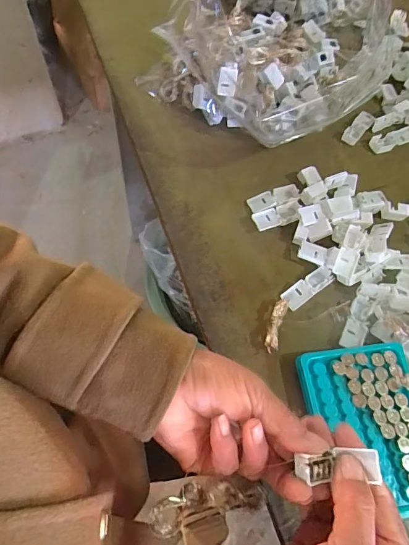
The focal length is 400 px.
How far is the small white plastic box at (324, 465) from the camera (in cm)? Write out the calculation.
Edge pixels: (294, 468), (380, 465)
Real span ≈ 5.3 cm
Span in pixels = √((380 - 294)² + (468 - 465)²) = 86 px
Depth = focal length × real span / span in pixels = 400 × 5.3 / 86 = 24.7 cm
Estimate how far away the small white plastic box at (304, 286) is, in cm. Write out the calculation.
Edge pixels: (287, 305), (331, 271)
Real span ≈ 5.3 cm
Span in pixels = √((331 - 287)² + (305 - 271)²) = 56 px
Depth = focal length × real span / span in pixels = 400 × 5.3 / 56 = 37.9 cm
